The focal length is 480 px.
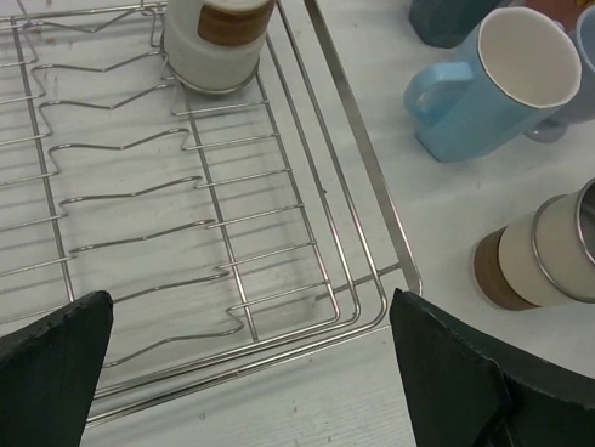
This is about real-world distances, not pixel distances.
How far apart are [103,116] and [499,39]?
301 millimetres

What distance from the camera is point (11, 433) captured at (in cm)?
8.7

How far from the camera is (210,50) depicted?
0.319 metres

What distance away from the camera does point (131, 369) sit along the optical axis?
31.1cm

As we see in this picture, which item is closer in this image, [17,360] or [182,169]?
[17,360]

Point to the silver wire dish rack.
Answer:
[339, 181]

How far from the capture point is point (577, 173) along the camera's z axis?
1.519ft

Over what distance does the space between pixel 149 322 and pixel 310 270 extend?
0.408 ft

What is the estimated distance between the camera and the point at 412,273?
26.7 cm

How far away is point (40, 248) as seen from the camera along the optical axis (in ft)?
1.055

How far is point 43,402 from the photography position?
0.100 metres

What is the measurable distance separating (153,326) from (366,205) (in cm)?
19.2

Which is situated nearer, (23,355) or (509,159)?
(23,355)

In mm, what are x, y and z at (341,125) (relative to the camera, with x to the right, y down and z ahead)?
(37, -84, 413)

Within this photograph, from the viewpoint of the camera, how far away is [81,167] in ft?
1.139

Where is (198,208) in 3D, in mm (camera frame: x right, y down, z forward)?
(-76, -11, 359)

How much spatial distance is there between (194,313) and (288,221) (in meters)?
0.101

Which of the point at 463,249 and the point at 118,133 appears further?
the point at 463,249

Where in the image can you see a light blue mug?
(497, 84)
